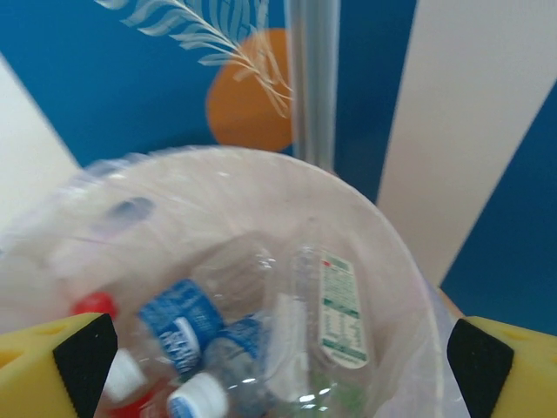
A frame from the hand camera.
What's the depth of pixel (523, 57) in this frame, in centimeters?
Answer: Around 18.9 cm.
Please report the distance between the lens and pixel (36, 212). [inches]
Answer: Around 9.4 in.
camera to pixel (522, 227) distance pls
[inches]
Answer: Around 9.1 in.
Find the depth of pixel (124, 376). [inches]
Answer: Around 9.0 in.
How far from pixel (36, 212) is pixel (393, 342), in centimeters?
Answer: Around 24.9 cm.
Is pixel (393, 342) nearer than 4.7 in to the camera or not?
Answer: No.
